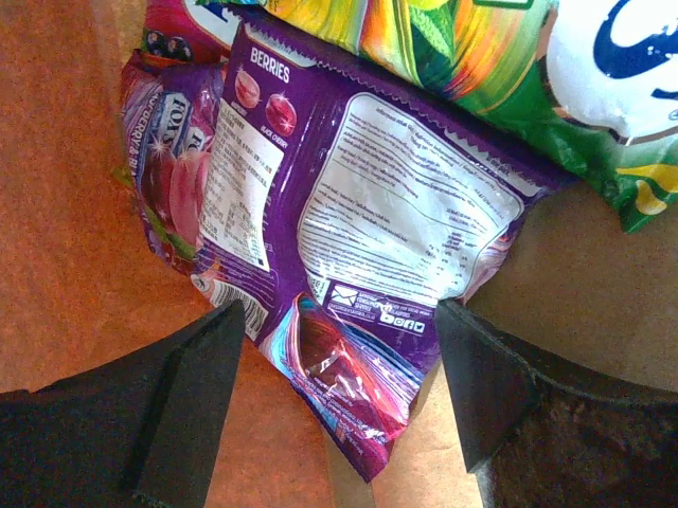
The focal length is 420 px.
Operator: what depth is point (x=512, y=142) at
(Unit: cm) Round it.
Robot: Around 10 cm.
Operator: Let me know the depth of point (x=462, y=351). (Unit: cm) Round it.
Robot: 12 cm, roughly.
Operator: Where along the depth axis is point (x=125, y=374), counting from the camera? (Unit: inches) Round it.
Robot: 3 in, roughly.
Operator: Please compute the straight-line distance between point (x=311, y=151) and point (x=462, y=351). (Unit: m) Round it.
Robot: Around 0.07 m, point to point.
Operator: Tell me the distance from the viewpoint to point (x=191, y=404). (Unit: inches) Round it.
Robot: Maybe 4 in.
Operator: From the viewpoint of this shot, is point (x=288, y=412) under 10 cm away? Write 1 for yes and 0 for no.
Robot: 0
